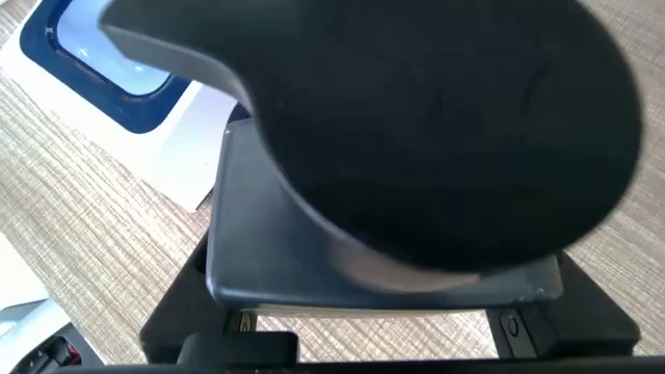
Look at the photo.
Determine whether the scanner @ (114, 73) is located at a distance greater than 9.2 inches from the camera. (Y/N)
N
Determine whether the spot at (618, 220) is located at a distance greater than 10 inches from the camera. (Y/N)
N
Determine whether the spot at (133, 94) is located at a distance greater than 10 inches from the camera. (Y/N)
N
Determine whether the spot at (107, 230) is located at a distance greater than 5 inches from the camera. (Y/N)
Y
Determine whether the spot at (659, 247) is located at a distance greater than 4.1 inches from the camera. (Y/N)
Y
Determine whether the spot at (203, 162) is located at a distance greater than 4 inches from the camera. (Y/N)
Y
